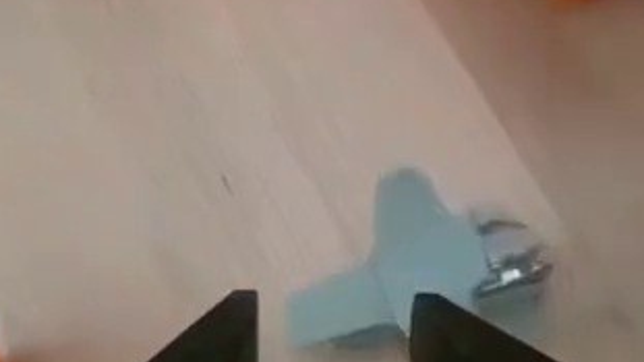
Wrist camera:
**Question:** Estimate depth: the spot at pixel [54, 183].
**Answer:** approx. 0.184 m

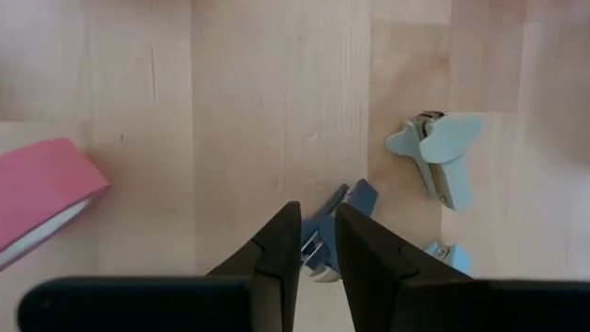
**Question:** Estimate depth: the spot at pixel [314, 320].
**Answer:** approx. 0.174 m

